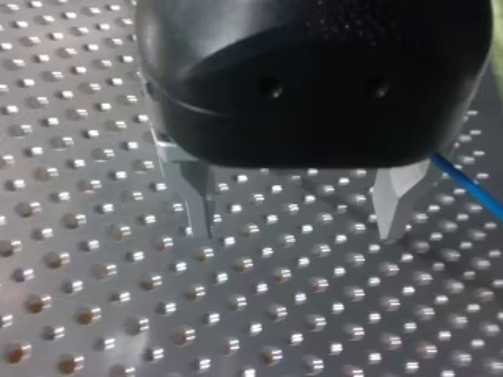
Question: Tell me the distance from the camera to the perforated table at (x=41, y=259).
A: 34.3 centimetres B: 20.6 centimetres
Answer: B: 20.6 centimetres

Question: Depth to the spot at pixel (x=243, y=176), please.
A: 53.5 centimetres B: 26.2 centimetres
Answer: B: 26.2 centimetres

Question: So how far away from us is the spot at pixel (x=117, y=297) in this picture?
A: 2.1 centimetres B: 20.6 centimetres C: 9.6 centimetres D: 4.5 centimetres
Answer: B: 20.6 centimetres

